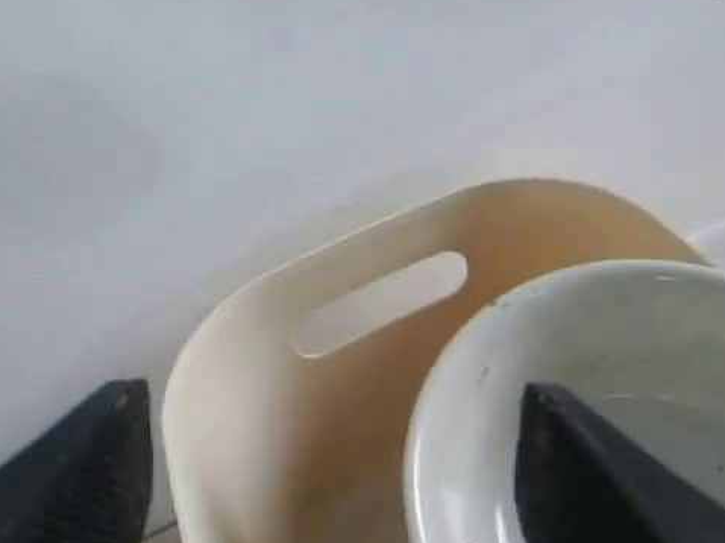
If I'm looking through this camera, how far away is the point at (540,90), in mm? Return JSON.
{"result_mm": 293}
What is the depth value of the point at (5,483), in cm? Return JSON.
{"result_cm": 8.3}
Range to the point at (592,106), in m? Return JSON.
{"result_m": 0.311}
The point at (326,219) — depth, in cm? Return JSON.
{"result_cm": 29.1}
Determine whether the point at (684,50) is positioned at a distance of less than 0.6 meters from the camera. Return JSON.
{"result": true}
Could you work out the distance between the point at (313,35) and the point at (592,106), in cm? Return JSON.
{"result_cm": 13.3}
